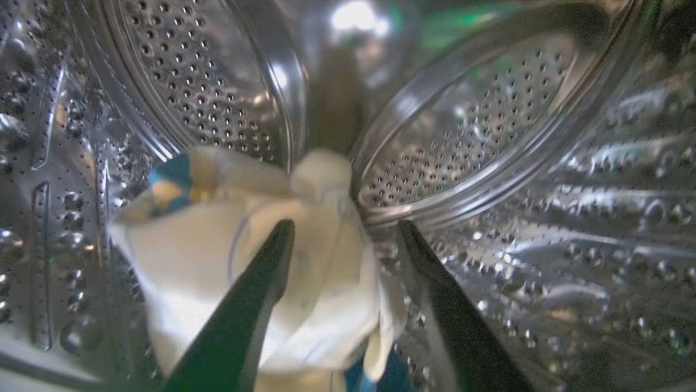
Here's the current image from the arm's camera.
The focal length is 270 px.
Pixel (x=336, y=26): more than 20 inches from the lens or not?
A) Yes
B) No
B) No
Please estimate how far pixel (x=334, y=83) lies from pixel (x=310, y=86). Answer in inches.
0.9 inches
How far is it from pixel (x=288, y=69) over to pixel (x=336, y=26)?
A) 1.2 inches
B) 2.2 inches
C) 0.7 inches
B) 2.2 inches
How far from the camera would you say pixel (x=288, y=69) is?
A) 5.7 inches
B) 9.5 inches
B) 9.5 inches
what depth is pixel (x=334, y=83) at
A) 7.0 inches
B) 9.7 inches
B) 9.7 inches
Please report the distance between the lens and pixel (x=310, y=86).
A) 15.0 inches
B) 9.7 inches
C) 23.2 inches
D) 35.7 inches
B) 9.7 inches
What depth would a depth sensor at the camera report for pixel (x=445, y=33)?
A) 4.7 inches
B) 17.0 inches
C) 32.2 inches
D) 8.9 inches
D) 8.9 inches
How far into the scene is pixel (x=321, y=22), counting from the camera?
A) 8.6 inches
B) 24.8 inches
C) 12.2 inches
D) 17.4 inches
A) 8.6 inches
